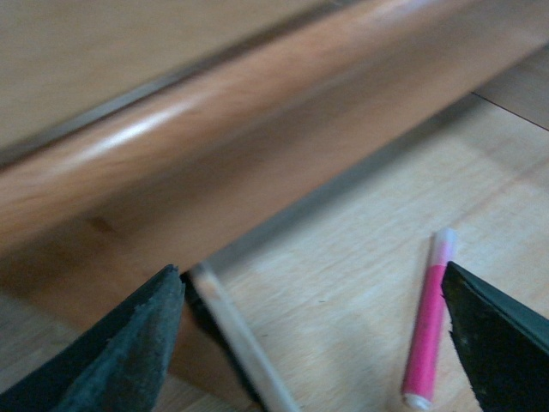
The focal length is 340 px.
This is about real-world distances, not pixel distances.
est. distance the spot at (198, 132) to the spot at (537, 212) = 11.8 in.
nearer the camera, the spot at (130, 317) or the spot at (438, 202) = The spot at (130, 317).
measured depth of the spot at (342, 147) = 6.7 in.
which nearer the spot at (290, 354) vs the spot at (537, 212) = The spot at (290, 354).
the spot at (198, 132) range from camera = 4.0 in.
direct distance the spot at (130, 317)–the spot at (411, 89) = 6.1 in.
depth of the spot at (411, 89) = 6.5 in.
range the spot at (342, 147) to the spot at (438, 202) = 6.7 in.
